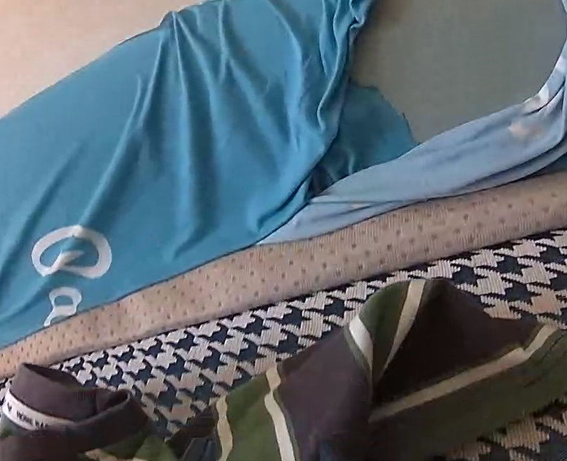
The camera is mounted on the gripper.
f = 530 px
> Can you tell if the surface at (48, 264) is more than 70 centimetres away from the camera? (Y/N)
N.
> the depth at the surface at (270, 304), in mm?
323 millimetres.
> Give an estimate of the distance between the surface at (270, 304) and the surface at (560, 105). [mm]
211 millimetres.
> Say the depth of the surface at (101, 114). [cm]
34.2 centimetres.
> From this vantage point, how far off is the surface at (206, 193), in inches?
13.5 inches.
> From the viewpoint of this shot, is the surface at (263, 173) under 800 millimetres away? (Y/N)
Y.
